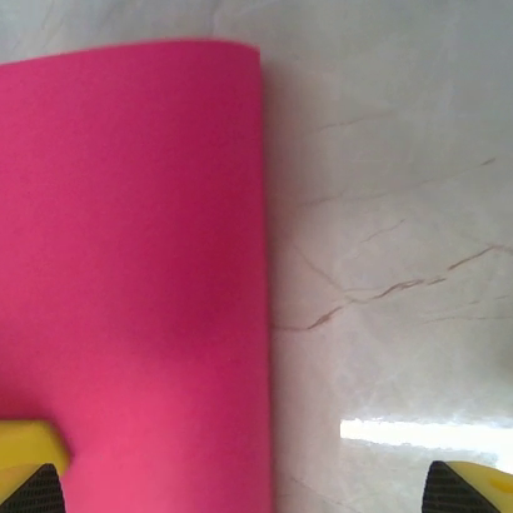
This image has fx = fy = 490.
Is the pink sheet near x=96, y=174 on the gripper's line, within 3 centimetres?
No
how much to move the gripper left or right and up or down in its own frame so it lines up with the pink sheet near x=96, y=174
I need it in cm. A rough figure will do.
3 centimetres to the left / 5 centimetres up
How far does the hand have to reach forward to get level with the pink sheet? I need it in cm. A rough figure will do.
5 centimetres
